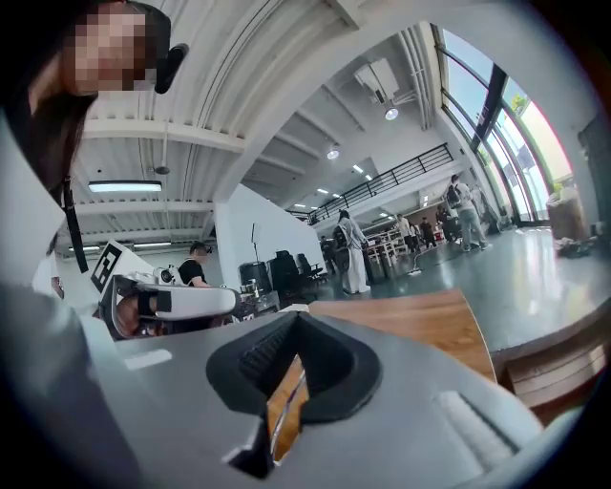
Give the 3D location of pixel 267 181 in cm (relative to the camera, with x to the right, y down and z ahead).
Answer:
(-199.4, -342.6, 784.6)

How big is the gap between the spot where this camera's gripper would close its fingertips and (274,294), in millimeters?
1630

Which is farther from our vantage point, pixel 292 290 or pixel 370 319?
pixel 292 290

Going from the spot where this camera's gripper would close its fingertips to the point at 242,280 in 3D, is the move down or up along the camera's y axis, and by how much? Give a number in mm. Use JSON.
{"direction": "down", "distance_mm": 840}

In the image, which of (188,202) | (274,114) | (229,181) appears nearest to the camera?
(274,114)

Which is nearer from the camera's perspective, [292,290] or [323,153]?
[292,290]

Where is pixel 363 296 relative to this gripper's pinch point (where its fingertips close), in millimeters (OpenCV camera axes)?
(1012, 859, 2094)

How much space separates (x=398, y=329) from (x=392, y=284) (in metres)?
2.340

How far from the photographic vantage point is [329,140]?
6190mm

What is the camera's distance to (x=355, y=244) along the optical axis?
98.85 inches

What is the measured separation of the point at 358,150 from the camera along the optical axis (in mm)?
6018

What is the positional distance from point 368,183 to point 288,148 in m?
4.089

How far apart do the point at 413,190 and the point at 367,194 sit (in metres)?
2.165

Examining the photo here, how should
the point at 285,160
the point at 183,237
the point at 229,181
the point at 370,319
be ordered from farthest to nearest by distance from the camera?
the point at 285,160 → the point at 183,237 → the point at 229,181 → the point at 370,319

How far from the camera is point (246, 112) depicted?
1.350 metres

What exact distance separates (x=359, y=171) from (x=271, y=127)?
7.136m

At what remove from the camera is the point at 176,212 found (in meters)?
2.939

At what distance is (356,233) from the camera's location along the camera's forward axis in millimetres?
2549

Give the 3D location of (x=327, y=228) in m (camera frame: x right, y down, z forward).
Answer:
(1.311, -0.657, 7.349)

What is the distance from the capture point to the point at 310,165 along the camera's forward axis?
7.630 m

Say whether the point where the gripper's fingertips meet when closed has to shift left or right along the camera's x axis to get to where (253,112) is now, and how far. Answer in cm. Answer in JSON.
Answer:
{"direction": "left", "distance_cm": 59.8}

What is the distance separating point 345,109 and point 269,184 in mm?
5409

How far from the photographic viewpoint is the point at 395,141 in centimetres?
488.1

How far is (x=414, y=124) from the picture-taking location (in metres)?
4.089

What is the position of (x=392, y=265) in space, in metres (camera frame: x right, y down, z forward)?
(2.728, 0.742, 3.917)

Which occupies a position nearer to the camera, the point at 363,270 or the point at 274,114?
the point at 274,114

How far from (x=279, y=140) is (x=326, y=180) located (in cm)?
319.4
